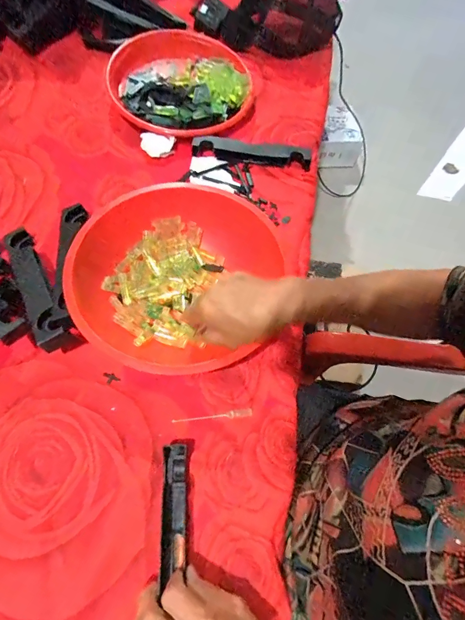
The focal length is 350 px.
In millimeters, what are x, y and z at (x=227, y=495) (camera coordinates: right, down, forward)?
(-5, 191, 354)

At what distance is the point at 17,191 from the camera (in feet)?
1.72

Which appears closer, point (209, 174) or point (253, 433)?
point (253, 433)

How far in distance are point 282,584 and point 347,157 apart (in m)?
1.35

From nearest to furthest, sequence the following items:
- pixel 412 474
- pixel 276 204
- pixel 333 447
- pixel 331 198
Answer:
pixel 412 474 < pixel 333 447 < pixel 276 204 < pixel 331 198

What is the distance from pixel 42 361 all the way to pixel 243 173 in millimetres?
407

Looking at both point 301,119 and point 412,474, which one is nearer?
point 412,474

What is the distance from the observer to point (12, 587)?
11.98 inches

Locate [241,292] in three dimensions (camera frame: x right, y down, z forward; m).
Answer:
(0.009, -0.017, 0.334)

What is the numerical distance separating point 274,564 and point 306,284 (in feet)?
0.88

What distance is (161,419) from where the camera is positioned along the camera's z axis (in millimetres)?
385

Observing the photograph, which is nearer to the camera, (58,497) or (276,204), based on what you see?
(58,497)

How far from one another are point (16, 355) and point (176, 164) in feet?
1.23

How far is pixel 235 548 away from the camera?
32.8cm

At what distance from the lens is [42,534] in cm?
32.5

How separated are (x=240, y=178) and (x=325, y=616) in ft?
1.78

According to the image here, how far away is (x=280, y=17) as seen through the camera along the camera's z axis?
2.418 feet

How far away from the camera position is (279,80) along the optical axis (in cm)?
69.0

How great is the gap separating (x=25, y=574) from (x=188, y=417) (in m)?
0.20

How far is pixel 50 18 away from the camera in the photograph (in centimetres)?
70.4

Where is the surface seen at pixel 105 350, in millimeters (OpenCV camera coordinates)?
(-126, 40, 344)

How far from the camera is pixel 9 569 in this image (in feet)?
1.02

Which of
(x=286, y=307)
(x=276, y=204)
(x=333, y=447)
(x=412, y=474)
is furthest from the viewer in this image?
(x=276, y=204)
